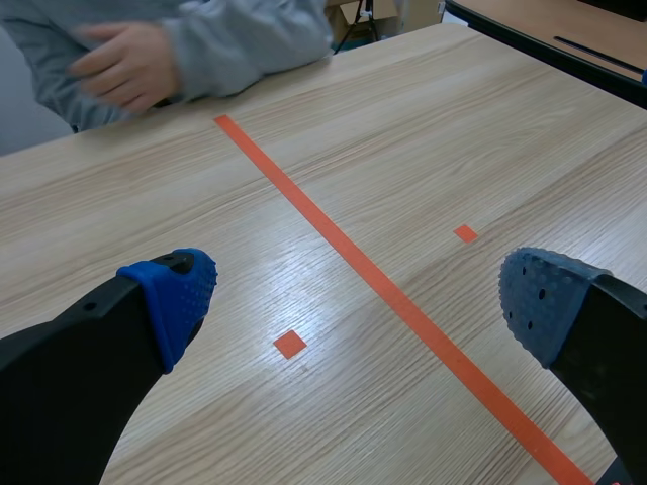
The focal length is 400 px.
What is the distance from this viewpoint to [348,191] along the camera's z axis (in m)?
0.44

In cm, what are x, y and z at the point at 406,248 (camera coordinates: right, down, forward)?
(7.9, -0.2, 39.2)

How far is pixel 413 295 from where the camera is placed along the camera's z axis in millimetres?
360

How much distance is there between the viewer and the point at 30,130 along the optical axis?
83.4 centimetres

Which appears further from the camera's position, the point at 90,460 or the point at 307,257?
the point at 307,257

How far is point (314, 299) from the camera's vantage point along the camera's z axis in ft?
1.16

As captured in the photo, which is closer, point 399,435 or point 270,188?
point 399,435

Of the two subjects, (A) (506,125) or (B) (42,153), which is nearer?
(B) (42,153)

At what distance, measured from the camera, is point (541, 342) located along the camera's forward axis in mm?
97

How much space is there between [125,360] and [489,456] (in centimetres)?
28.2

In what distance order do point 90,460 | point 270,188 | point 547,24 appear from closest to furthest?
point 90,460 < point 270,188 < point 547,24

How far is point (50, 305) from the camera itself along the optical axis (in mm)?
342

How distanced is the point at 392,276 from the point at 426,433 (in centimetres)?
13.8

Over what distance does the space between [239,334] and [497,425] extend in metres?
0.21

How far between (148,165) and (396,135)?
0.986 ft

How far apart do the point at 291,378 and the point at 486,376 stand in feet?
0.51

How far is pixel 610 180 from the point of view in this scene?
1.513 ft

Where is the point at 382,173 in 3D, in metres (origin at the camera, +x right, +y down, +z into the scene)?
(0.064, -0.088, 0.458)

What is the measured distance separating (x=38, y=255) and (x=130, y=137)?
182 millimetres

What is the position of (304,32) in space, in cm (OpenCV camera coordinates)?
(-3.1, -30.3, 54.9)

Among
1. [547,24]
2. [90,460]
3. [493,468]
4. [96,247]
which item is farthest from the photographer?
[547,24]

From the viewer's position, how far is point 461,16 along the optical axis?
0.76 metres

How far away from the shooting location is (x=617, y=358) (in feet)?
0.26
